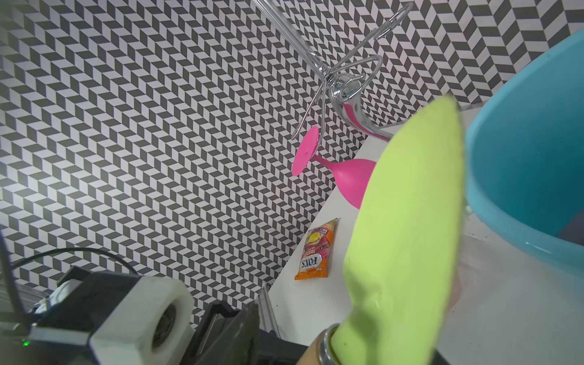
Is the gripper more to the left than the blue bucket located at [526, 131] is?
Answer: yes
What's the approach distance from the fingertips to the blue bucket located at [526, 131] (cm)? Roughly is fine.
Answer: Approx. 15 cm.
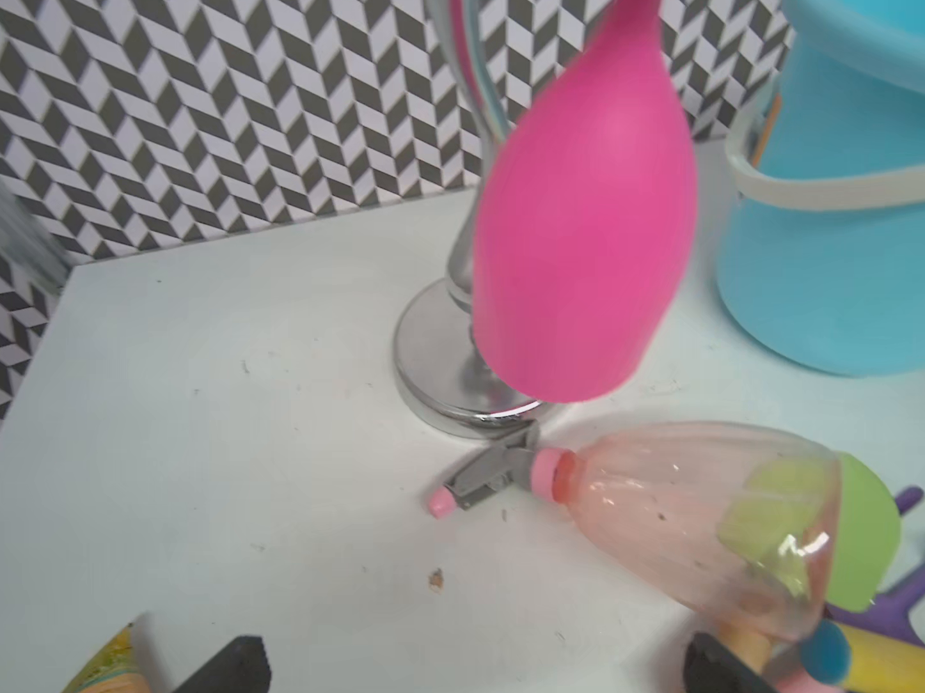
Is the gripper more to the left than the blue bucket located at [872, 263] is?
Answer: yes
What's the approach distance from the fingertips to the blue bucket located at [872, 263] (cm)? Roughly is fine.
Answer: Approx. 17 cm.
